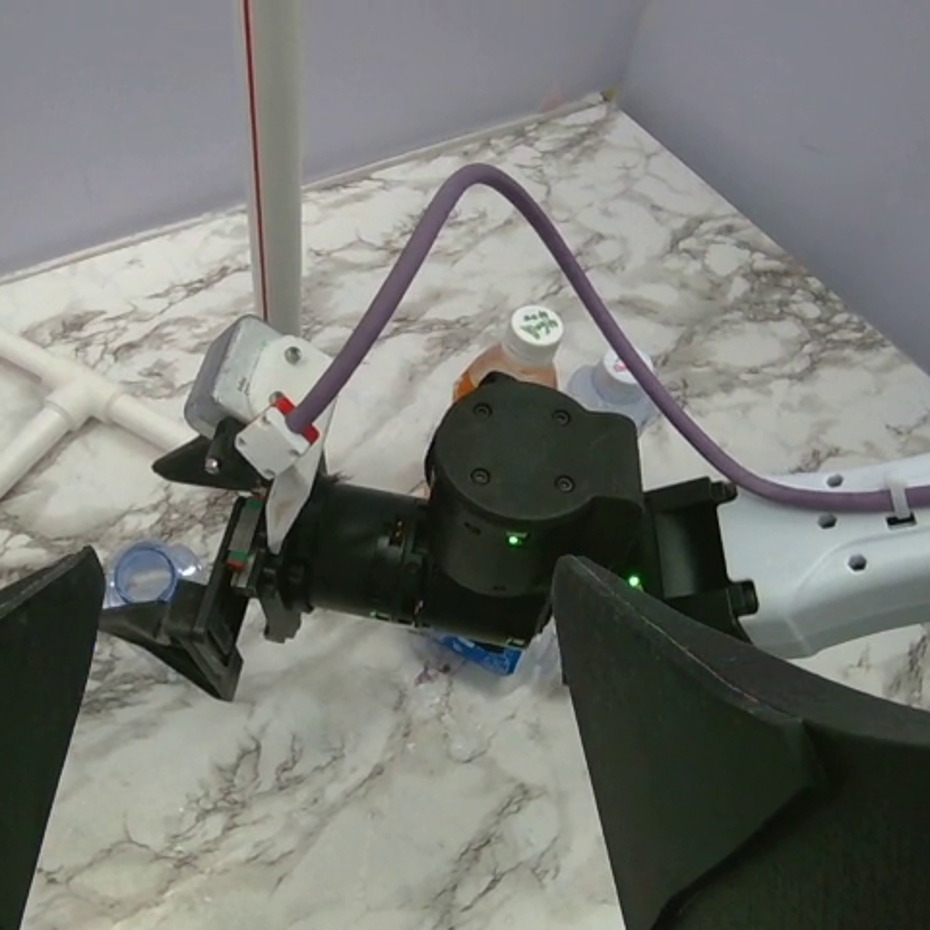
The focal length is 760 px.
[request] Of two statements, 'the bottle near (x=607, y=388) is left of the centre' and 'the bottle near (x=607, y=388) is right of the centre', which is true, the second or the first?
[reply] the second
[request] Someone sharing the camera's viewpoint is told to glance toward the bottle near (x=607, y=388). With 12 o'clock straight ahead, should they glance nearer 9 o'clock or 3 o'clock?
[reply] 3 o'clock
